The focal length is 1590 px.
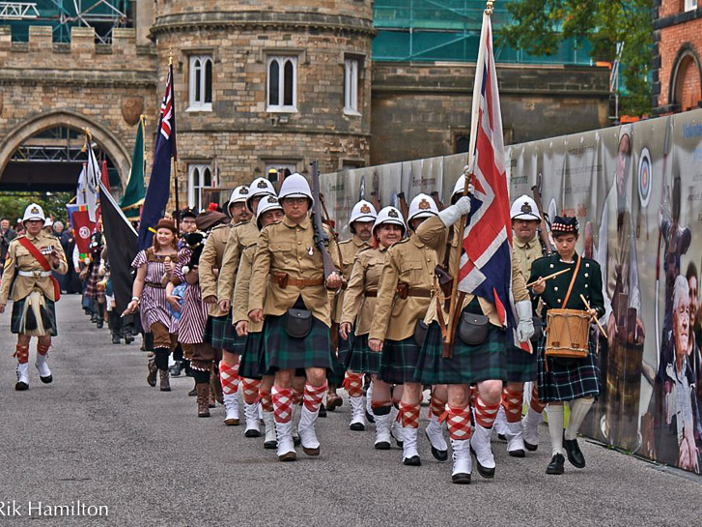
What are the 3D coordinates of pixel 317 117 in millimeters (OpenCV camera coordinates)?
(-961, -4148, 45199)

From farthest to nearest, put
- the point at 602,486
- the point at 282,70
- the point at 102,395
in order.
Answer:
the point at 282,70 > the point at 102,395 > the point at 602,486

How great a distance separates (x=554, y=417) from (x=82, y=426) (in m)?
4.20

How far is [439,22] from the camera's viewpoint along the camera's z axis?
5354 cm

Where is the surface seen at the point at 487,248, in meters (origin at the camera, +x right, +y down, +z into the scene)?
(0.90, -0.10, 10.52)

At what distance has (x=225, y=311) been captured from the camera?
12.4 meters

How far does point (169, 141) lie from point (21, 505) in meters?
9.30

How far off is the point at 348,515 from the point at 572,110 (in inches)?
1618

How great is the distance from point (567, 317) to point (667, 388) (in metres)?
1.12

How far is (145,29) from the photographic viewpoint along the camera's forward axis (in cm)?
5104

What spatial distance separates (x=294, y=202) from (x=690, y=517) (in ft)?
13.0

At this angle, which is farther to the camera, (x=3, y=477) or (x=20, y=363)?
(x=20, y=363)

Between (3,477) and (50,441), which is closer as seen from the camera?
(3,477)

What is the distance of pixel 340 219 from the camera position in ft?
77.1

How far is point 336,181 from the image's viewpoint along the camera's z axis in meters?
24.1

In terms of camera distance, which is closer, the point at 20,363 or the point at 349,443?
the point at 349,443

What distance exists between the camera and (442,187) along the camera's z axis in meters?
17.3

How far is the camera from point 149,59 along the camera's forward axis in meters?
48.6

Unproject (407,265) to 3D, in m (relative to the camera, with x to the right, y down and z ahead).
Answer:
(0.40, 0.01, 11.41)

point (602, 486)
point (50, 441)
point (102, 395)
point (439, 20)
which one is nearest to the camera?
point (602, 486)

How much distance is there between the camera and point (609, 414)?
12.4 m

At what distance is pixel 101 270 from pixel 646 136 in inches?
662

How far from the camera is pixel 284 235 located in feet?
37.7
